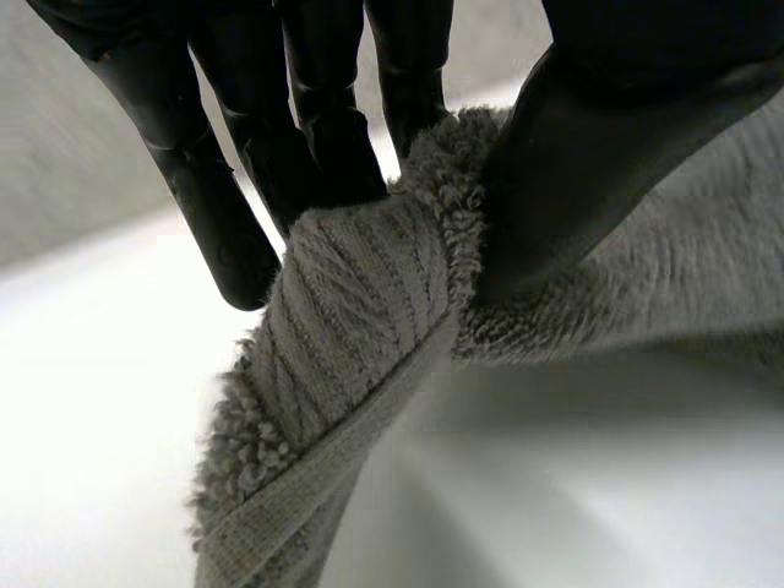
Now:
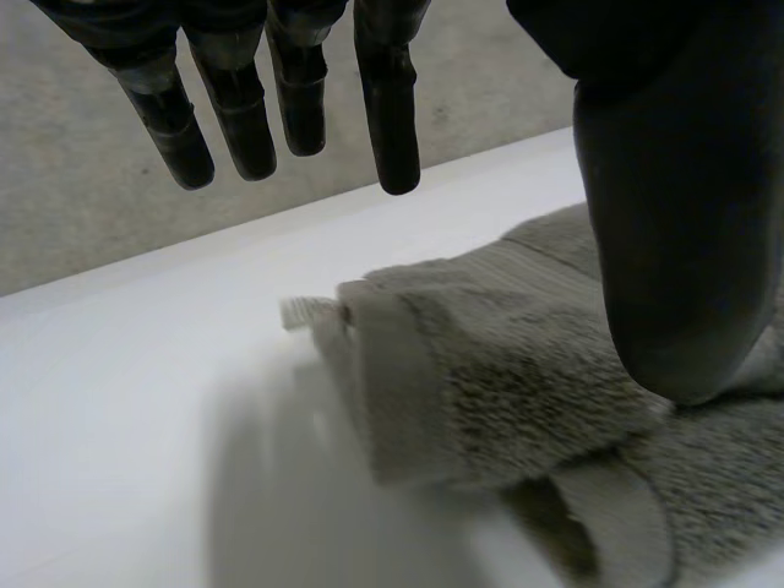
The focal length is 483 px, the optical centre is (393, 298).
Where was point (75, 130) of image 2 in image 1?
out of view
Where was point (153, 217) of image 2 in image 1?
[63, 220]
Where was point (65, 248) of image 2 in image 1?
out of view
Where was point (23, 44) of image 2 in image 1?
out of view
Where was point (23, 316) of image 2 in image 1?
out of view
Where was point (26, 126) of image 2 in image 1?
out of view
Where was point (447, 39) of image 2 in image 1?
out of view
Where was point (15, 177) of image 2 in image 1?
out of view
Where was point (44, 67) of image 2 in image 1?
out of view
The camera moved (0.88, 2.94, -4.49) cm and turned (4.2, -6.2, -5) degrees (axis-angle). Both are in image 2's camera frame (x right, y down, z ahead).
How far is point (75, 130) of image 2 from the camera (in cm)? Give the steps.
Match in image 1: out of view, so can't triangulate
Depth by eye: about 57.4 cm
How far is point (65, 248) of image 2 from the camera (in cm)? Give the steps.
Match in image 1: out of view, so can't triangulate
Depth by eye: about 60.8 cm
